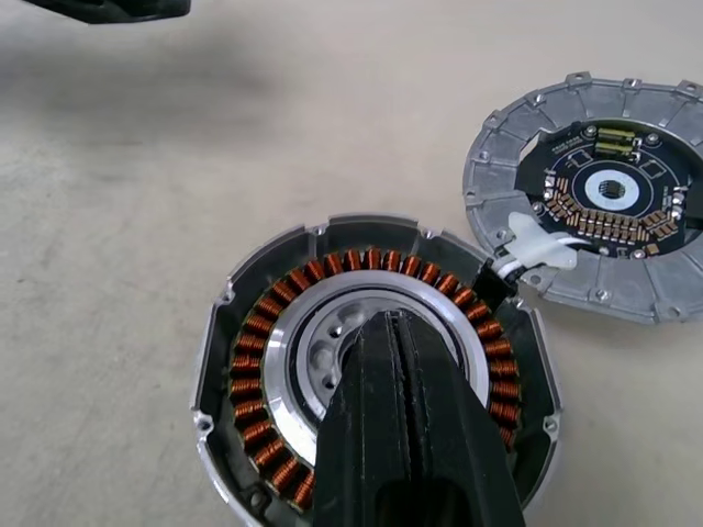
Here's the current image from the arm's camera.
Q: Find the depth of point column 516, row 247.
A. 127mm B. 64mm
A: A
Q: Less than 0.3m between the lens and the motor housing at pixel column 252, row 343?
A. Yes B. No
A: A
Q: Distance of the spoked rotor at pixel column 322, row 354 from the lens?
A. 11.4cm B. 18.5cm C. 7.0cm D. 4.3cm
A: A
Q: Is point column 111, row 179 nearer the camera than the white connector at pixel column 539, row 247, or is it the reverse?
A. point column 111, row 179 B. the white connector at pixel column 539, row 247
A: B
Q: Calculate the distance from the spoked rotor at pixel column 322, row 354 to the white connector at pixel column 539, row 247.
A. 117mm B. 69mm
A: B
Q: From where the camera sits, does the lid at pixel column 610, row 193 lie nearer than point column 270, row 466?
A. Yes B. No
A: B
